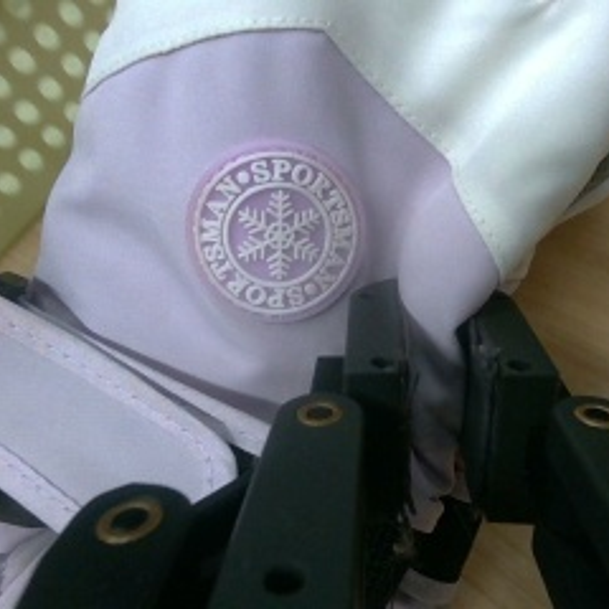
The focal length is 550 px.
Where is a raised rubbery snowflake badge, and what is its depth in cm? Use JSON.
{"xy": [272, 234], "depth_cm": 9.2}
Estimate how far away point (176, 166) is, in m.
0.09
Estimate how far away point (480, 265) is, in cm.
9.0
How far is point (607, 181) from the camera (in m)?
0.10
